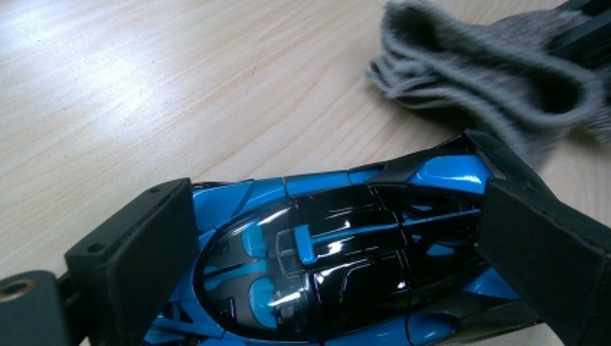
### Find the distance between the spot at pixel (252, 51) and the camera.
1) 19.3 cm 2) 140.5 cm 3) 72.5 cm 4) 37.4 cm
1

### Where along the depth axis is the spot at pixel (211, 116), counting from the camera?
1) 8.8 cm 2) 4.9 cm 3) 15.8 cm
3

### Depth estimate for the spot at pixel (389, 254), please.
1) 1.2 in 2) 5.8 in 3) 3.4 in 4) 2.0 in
3

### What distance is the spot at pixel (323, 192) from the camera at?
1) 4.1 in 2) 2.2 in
1

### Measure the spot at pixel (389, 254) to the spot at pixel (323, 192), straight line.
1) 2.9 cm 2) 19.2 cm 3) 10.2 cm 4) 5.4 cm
1

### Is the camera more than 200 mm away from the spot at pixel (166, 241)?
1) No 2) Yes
1

